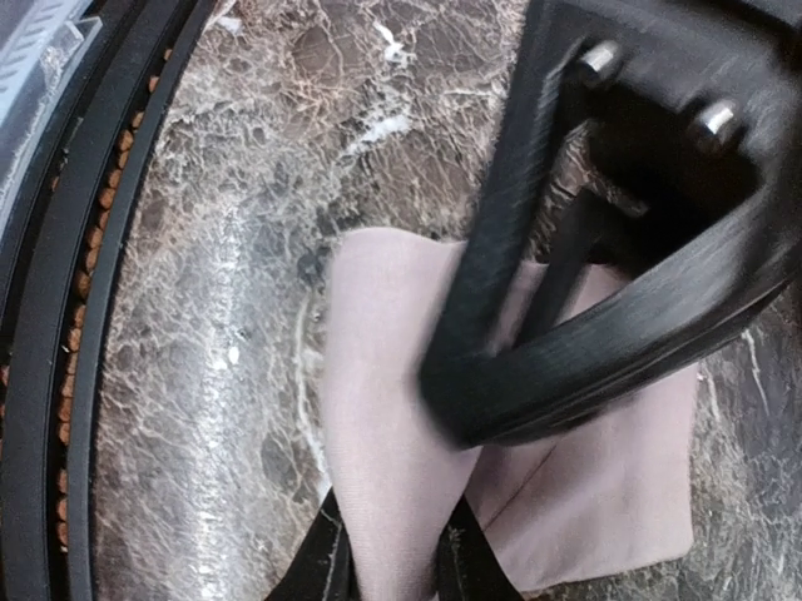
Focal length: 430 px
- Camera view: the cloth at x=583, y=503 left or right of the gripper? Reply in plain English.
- Measured against the claw, the cloth at x=583, y=503 lies right.
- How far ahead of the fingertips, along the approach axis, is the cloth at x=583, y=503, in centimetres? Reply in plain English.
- The approach depth from the fingertips to the cloth at x=583, y=503 is about 0.8 centimetres.
